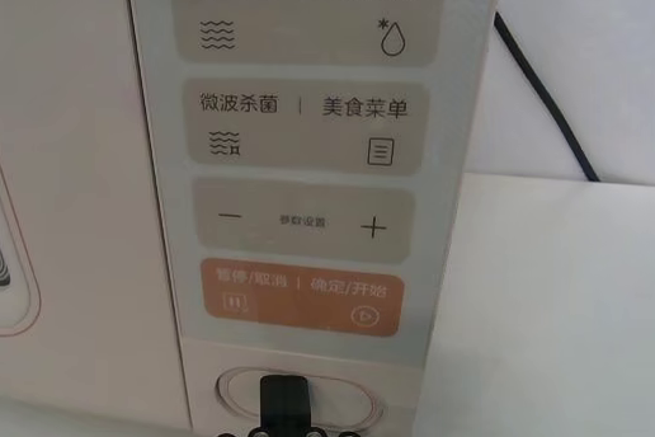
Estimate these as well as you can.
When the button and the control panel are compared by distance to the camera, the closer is the control panel.
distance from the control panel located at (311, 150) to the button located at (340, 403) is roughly 9.3 cm
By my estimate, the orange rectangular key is 15.0 cm from the camera.
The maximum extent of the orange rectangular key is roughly 6.0 cm.
